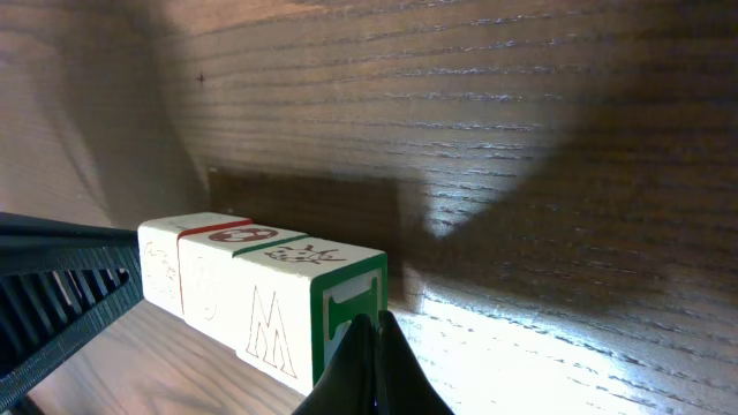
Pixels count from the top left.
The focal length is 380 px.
Calculate the distance from point x=301, y=270 to point x=627, y=75. Measure in cm. 8.0
Which is closer to where the photo was taken from, point x=611, y=357 or point x=196, y=36? point x=611, y=357
Distance, point x=396, y=58 to point x=196, y=36 (cm)? 8.6
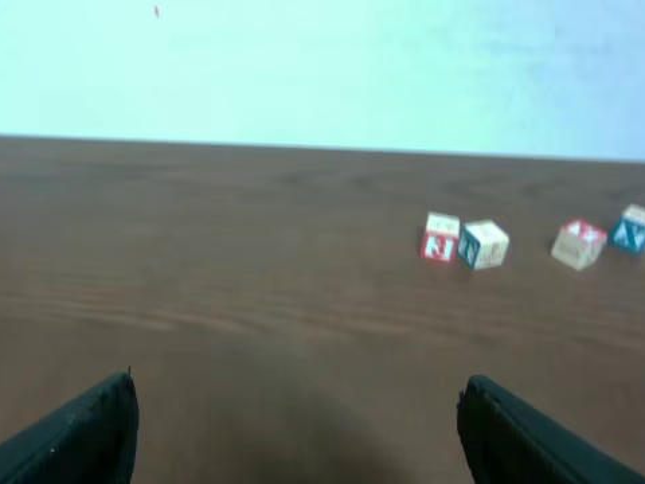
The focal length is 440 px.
Calculate the distance from point x=634, y=30 to point x=528, y=266. Measure in cm. 34.8
Which is closer to where the photo was taken from, point x=528, y=266 or point x=43, y=192? point x=528, y=266
Distance, point x=43, y=192 to point x=543, y=401 (cm)? 54.1
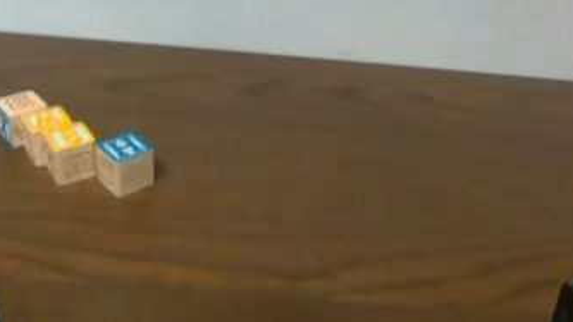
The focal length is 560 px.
Calculate the distance from point x=90, y=68 to point x=542, y=228. Measure in cm. 42.3
Which is closer to where the photo was taken from, point x=551, y=238 or point x=377, y=305? point x=377, y=305
Distance, point x=332, y=80 to point x=377, y=305 (cm)? 29.9
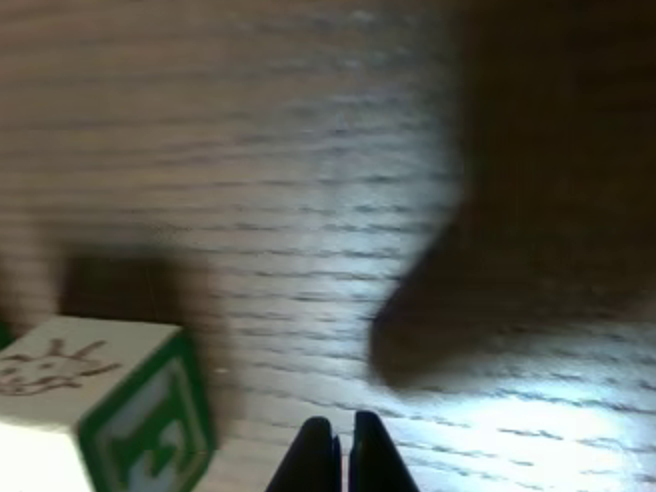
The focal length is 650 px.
Calculate the distance from point x=139, y=261 to point x=143, y=313. Measure in cm. 1.1
Which is closer to where the photo was taken from, point x=139, y=261 or point x=625, y=99? point x=625, y=99
Distance, point x=625, y=99 to point x=519, y=15 (cm)? 1.6
